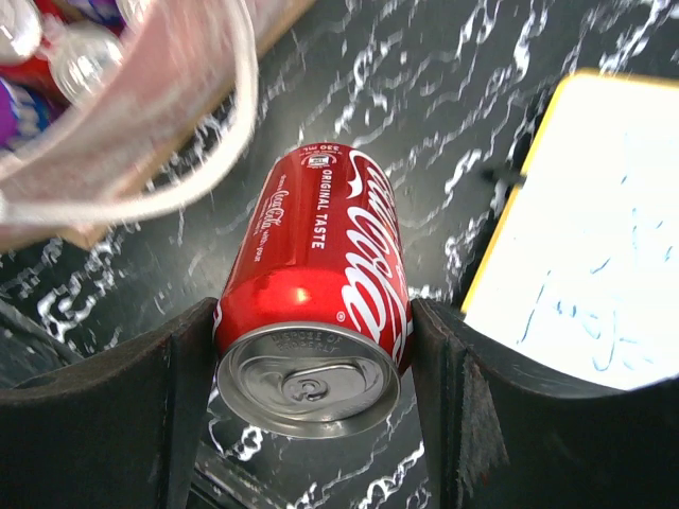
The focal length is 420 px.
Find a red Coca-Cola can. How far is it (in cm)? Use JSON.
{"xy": [314, 320], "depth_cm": 10.9}
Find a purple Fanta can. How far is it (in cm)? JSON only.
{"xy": [27, 113], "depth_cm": 31.2}
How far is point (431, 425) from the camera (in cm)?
11.5
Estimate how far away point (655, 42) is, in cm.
42.9
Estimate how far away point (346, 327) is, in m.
0.11
